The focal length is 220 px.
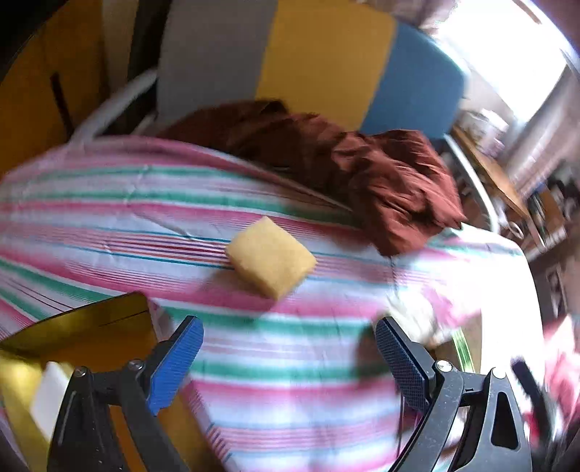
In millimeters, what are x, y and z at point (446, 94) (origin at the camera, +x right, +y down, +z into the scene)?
(587, -595, 509)

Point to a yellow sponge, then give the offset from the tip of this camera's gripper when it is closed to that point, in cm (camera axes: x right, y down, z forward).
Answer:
(271, 258), offset (-1.5, -3.1, 5.8)

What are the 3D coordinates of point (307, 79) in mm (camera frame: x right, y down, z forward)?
(58, -549, 541)

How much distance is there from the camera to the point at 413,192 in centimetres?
26.7

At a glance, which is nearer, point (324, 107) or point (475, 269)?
point (475, 269)

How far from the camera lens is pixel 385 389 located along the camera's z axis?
18.7cm

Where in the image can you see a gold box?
(91, 327)

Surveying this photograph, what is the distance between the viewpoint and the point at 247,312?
19.8cm

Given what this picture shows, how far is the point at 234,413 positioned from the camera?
0.501 ft

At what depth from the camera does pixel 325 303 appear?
21.9cm

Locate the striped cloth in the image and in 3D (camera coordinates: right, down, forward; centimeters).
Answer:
(290,399), at (0.2, 13.0, 16.9)

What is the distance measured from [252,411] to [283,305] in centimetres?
10.6

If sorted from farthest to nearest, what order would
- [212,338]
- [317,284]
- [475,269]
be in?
1. [475,269]
2. [317,284]
3. [212,338]

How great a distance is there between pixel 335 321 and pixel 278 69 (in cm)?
71.3

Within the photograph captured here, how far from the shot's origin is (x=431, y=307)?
0.20m

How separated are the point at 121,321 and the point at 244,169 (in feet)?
0.75

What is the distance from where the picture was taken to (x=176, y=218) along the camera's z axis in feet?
0.74

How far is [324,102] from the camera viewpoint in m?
0.61

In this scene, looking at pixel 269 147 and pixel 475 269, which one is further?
pixel 475 269

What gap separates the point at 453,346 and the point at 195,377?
25.7 centimetres
